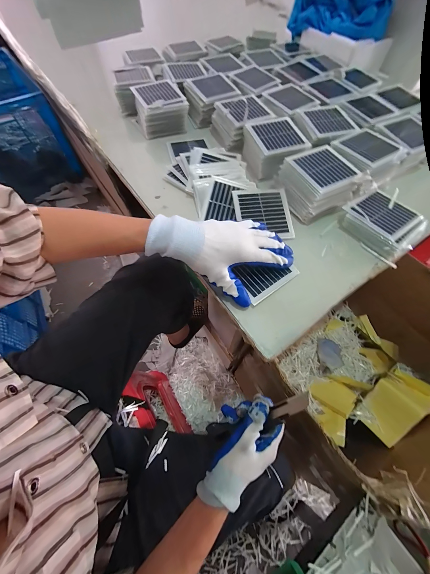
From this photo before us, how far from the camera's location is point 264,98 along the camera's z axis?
514 millimetres

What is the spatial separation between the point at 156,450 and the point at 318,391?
0.54 metres

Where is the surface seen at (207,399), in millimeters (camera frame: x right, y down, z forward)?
(-29, 423, 869)

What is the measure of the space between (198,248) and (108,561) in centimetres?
42.8

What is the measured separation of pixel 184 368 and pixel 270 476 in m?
0.60

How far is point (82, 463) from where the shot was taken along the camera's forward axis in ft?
0.84

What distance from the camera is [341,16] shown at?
1.976 feet

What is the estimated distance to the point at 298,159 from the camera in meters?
0.39

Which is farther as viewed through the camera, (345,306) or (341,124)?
(345,306)

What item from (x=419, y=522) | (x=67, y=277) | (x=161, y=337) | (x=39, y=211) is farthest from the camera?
(x=67, y=277)

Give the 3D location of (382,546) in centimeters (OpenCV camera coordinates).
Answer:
(29.1, 45.0, 40.2)

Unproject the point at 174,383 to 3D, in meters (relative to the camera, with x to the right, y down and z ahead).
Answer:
(-0.162, 0.382, 0.920)

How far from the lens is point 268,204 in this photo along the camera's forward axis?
39.2 centimetres

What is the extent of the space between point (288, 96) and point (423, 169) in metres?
0.34

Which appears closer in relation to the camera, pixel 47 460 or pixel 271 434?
pixel 47 460

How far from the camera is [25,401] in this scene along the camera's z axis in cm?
23.8

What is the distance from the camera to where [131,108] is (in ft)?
1.82

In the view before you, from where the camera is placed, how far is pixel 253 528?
769 mm

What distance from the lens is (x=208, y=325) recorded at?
76.8 cm

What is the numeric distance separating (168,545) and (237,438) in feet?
0.46

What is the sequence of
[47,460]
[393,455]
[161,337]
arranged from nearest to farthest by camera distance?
[47,460], [393,455], [161,337]

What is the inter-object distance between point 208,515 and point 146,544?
133 millimetres

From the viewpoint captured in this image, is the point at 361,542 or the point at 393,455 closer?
the point at 361,542
